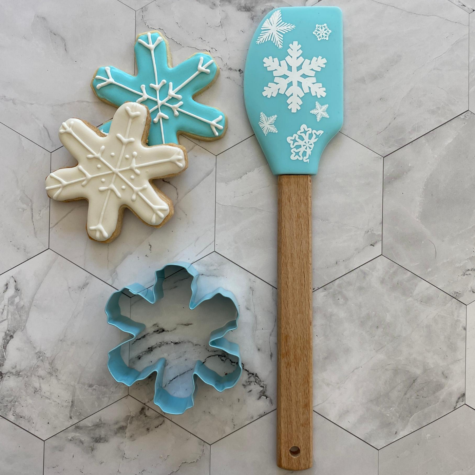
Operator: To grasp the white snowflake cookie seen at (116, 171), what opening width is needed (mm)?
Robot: Around 86 mm
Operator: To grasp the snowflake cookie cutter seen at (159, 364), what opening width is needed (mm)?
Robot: Around 87 mm
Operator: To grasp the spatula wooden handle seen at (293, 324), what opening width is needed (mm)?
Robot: Around 19 mm
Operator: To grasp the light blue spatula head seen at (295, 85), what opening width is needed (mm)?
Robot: Around 62 mm
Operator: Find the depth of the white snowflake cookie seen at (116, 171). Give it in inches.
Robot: Around 14.7 in
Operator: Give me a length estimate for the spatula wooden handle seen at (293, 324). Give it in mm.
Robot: Around 183 mm
